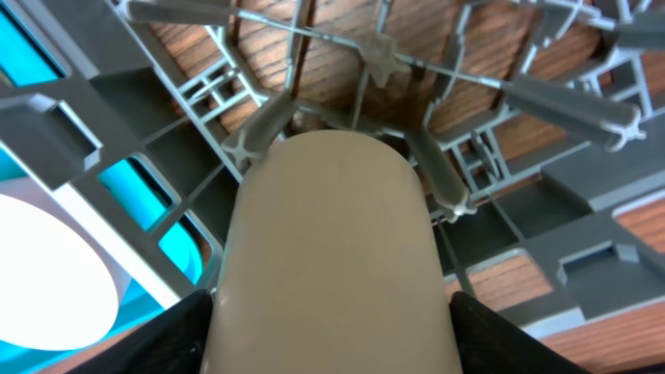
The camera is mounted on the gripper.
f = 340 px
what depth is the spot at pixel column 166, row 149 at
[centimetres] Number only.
16
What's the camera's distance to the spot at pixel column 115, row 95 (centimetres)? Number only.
15
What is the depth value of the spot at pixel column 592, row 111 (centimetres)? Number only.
11
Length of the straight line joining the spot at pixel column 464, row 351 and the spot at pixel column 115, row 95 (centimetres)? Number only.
16
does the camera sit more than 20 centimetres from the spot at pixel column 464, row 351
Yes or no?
No
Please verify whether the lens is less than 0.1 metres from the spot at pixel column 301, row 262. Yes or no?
Yes
